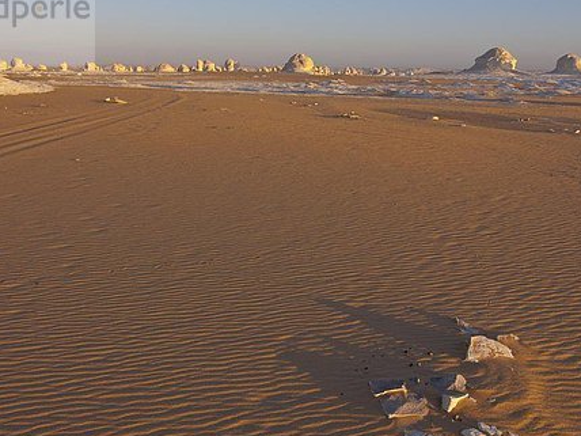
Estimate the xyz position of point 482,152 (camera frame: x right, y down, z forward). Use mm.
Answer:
(6608, -2239, 22360)

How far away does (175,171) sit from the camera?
17756 mm

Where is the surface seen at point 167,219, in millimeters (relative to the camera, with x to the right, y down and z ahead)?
(-2374, 28, 12586)

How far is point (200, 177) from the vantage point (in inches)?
670

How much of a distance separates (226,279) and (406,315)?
269cm

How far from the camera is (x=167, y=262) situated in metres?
9.86

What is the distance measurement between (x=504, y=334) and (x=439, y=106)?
39127mm

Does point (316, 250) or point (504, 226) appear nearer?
point (316, 250)

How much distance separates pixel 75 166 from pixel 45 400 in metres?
13.1

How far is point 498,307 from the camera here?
836 cm

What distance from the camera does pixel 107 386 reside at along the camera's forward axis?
6091 millimetres

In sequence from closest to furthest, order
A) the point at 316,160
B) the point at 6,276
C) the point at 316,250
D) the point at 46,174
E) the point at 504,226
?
the point at 6,276 < the point at 316,250 < the point at 504,226 < the point at 46,174 < the point at 316,160

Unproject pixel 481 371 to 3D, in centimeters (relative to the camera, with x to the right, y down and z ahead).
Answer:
(191, 154, 644)

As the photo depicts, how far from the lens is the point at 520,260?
10.5m

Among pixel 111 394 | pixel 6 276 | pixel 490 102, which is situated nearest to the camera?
pixel 111 394

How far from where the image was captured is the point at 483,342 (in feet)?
22.4

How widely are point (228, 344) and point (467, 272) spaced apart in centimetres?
432

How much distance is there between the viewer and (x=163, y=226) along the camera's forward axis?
12.1 m

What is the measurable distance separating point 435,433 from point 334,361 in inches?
61.7

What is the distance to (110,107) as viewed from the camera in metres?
36.2

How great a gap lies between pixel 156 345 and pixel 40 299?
2151mm

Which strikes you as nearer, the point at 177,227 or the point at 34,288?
the point at 34,288

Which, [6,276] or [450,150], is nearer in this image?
[6,276]
